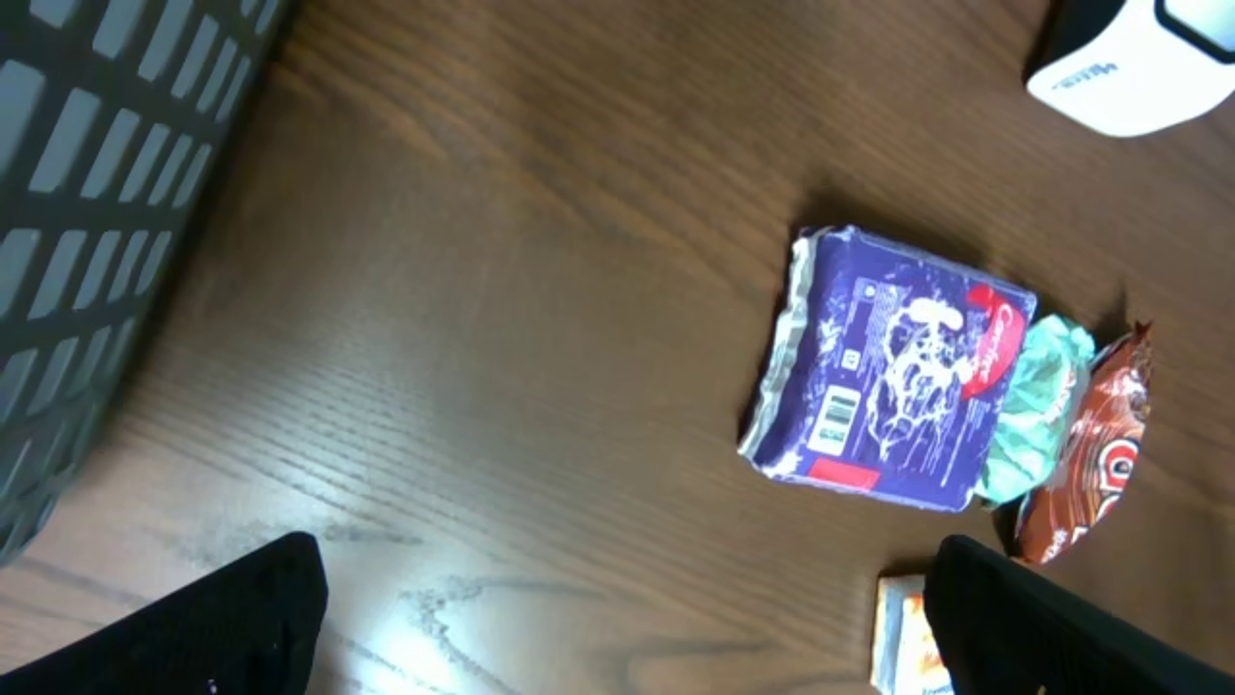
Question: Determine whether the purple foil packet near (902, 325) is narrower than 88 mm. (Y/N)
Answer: N

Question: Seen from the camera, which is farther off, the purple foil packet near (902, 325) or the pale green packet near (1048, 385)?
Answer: pale green packet

